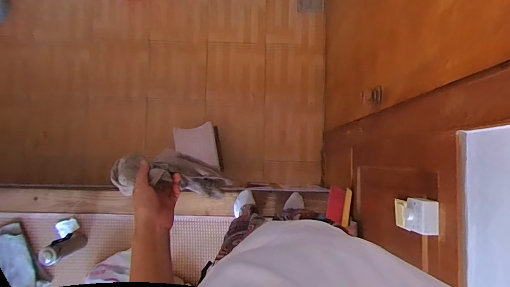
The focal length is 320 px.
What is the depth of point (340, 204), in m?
1.450
